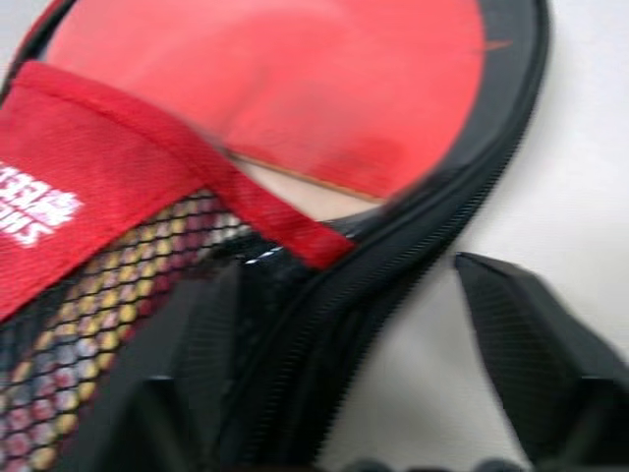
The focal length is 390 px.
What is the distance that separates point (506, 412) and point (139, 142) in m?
0.111

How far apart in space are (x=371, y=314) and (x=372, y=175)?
0.129ft

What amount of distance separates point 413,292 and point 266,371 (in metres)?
0.044

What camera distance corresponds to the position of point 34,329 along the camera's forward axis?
0.091 meters

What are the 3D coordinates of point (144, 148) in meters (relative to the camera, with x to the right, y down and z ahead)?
(-0.045, -0.024, 0.106)

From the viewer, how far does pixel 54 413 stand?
3.38 inches

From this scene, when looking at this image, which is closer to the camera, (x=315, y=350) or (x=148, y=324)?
(x=148, y=324)

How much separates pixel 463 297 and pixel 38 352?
105 mm

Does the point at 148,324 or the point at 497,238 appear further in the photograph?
the point at 497,238

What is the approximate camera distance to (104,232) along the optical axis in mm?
97

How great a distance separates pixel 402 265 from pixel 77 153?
9.4cm

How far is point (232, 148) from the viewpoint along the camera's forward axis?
11.7 cm

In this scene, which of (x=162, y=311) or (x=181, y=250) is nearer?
(x=162, y=311)

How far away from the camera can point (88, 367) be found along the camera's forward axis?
0.285 feet

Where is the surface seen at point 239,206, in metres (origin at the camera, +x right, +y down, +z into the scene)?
(-0.019, -0.008, 0.106)

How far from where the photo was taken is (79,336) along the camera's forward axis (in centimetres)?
8.9

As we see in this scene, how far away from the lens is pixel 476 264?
3.61 inches

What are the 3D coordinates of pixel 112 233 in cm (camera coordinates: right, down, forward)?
(-5.0, -0.1, 9.7)

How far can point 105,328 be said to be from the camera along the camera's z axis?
89mm

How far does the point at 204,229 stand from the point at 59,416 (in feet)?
0.176

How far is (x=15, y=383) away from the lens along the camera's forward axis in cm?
8.8
